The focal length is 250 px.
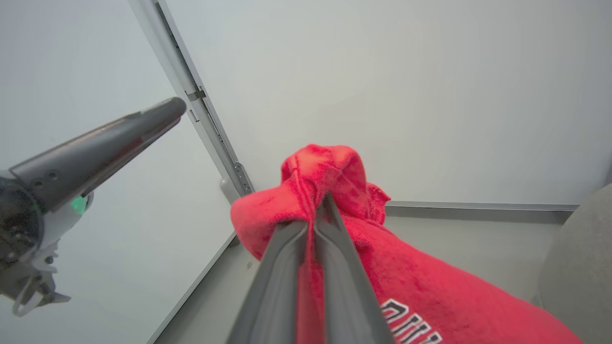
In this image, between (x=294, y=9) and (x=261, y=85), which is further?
(x=261, y=85)

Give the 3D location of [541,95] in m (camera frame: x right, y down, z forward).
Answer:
(0.442, -0.144, 0.447)

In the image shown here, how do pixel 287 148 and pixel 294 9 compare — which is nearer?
pixel 294 9

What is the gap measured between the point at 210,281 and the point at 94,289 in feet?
1.106

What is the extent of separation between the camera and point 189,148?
63.7 cm

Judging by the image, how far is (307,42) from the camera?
21.34 inches

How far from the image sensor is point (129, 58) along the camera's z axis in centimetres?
50.7

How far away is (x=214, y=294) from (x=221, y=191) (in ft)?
0.981

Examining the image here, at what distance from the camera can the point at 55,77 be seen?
396 mm

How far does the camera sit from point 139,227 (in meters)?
0.522

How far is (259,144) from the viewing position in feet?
2.503

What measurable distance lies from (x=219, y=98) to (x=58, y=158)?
2.155 feet

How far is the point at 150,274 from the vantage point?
54.1 centimetres

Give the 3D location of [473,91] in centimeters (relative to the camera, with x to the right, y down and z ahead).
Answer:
(33.5, -16.1, 48.6)

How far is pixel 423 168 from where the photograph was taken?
2.014 ft

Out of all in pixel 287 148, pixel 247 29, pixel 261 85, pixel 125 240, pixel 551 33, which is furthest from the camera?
pixel 287 148

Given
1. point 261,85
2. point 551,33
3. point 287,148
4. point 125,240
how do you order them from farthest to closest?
point 287,148 → point 261,85 → point 125,240 → point 551,33

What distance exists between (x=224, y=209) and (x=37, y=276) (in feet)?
2.081

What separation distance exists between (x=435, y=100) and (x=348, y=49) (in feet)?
0.702

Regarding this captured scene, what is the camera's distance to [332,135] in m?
0.655

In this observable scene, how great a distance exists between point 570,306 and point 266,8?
0.711 metres

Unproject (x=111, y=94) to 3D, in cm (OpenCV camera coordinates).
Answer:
(-39.5, -15.9, 47.8)

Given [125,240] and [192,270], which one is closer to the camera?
[125,240]
